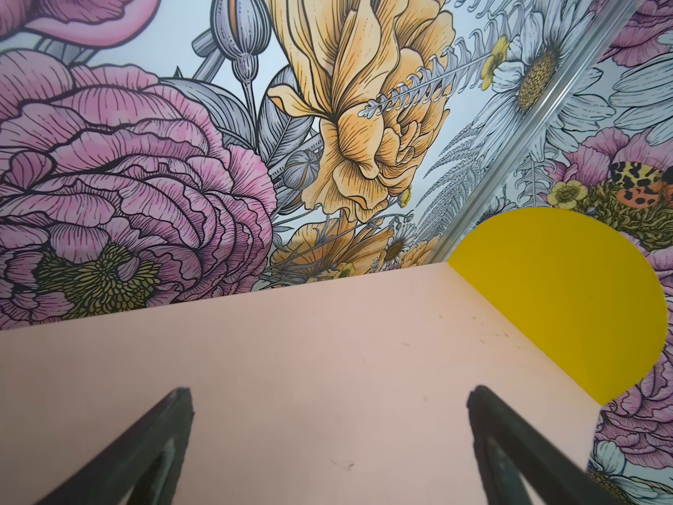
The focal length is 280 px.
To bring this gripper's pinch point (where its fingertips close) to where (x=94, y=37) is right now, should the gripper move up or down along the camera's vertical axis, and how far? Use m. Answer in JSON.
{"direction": "up", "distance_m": 0.175}

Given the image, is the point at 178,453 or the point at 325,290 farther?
the point at 325,290

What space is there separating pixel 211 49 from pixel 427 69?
0.271 m

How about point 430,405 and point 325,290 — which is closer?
point 430,405

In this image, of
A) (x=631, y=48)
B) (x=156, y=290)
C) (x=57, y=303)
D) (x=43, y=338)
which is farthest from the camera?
(x=631, y=48)

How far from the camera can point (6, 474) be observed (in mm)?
92

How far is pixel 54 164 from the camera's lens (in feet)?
0.649

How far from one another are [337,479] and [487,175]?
69.6 centimetres

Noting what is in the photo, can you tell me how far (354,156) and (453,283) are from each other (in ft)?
0.648

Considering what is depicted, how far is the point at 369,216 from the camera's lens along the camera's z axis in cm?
48.8

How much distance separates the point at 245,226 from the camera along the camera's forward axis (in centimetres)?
33.8

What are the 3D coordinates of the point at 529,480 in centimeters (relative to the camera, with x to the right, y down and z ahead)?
(4.7, 5.2, 7.2)

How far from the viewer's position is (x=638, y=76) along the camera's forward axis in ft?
1.691

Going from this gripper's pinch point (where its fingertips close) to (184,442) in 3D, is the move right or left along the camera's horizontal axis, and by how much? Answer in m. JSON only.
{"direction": "left", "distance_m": 0.046}

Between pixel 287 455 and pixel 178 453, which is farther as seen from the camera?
pixel 287 455

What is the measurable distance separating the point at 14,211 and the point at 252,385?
21.6 centimetres

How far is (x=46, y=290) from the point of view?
0.806 ft

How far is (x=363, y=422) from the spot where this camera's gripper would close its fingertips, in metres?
0.079

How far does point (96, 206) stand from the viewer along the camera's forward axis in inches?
9.06

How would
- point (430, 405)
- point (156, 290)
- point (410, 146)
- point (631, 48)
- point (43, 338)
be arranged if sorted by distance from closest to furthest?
1. point (43, 338)
2. point (430, 405)
3. point (156, 290)
4. point (410, 146)
5. point (631, 48)

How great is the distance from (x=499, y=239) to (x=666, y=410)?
523 mm

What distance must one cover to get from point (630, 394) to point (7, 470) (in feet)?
2.754

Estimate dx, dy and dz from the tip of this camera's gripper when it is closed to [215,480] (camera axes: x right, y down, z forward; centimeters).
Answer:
(-4.6, 3.7, 1.9)

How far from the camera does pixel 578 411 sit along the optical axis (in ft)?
0.861

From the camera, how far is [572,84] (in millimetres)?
571

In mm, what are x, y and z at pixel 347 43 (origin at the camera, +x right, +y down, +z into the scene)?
(11, -194, 276)

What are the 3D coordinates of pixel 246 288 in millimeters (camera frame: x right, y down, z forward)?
(-130, 47, 408)
